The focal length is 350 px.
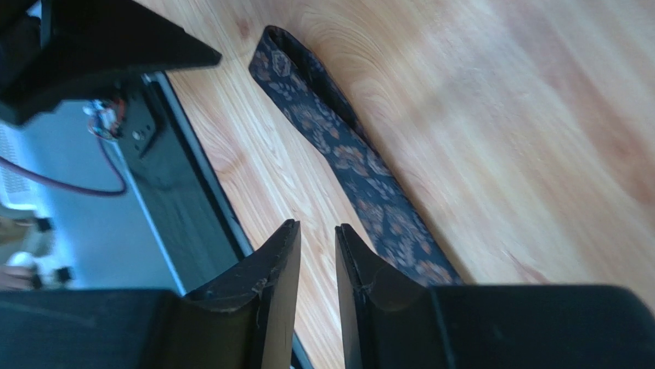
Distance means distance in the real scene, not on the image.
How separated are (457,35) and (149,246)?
434 millimetres

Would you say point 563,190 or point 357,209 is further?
point 357,209

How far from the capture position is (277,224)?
0.302 metres

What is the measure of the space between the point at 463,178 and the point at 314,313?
171mm

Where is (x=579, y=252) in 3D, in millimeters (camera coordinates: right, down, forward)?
(123, 33, 174)

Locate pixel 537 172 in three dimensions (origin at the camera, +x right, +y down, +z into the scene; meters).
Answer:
(0.105, -0.006, 0.178)

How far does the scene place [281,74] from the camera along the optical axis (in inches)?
9.75

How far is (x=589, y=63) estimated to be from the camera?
15.8 centimetres

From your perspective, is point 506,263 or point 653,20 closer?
point 653,20

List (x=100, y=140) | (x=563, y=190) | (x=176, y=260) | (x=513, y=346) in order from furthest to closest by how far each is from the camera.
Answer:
1. (x=100, y=140)
2. (x=176, y=260)
3. (x=563, y=190)
4. (x=513, y=346)

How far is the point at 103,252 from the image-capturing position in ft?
1.857

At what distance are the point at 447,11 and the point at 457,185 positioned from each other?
94mm

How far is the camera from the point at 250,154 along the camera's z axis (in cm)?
30.6

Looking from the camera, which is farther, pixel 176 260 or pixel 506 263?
pixel 176 260

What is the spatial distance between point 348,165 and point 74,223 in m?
0.619

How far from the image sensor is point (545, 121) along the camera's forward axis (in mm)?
172

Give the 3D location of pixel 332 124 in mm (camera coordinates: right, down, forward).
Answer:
(3, -40, 237)

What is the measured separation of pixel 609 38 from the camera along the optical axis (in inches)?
5.99

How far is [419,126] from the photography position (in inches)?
8.27

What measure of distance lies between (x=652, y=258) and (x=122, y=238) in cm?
56.5

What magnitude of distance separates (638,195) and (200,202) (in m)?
0.339

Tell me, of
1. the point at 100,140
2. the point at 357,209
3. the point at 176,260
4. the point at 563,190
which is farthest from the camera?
the point at 100,140

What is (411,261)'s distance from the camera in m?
0.227
